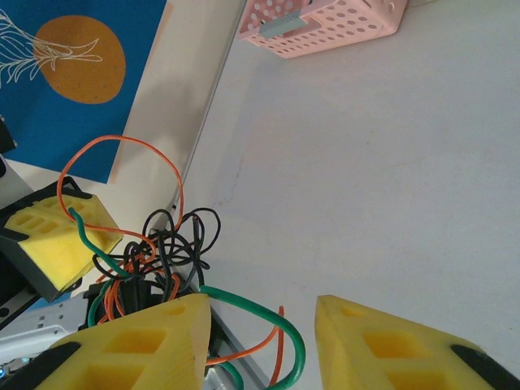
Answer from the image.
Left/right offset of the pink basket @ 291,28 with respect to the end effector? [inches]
right: 1.2
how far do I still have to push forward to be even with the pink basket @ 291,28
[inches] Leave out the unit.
12.6
